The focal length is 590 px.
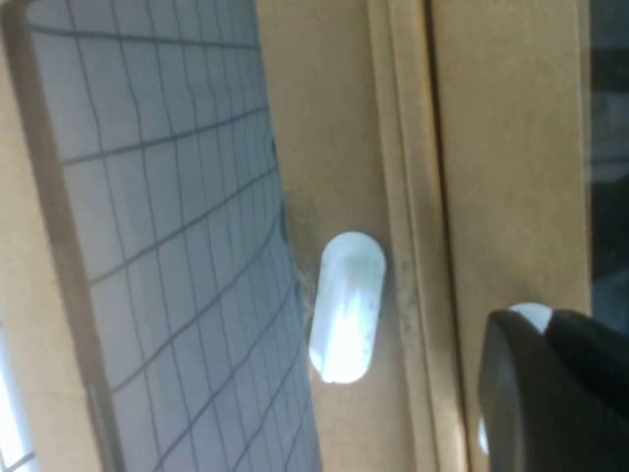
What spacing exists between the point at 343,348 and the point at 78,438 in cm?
9.9

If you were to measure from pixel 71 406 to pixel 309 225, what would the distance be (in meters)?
0.10

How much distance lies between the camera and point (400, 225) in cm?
13.3

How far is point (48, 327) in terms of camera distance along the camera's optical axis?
181 mm

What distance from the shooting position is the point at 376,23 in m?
0.12

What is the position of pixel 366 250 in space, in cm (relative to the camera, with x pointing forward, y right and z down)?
(13.8, 1.4, 0.2)

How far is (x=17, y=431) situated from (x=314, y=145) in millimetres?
146

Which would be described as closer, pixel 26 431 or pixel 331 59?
pixel 331 59

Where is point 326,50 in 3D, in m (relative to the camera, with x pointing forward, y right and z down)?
(0.131, 0.004, -0.042)

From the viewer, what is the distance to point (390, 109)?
0.13 metres

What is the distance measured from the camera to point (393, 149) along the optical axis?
0.425 feet

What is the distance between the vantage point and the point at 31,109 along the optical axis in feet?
0.56

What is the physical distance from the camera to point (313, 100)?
0.14 m

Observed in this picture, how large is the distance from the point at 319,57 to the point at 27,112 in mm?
89

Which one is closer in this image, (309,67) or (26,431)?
(309,67)

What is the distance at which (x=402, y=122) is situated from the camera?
126 millimetres

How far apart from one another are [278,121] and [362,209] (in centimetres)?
2.8

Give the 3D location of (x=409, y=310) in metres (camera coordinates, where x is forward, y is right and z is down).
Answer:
(0.137, 0.024, 0.016)

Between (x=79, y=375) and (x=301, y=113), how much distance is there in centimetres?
10.8

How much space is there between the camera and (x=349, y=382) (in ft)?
0.49

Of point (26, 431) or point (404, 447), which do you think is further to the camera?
point (26, 431)
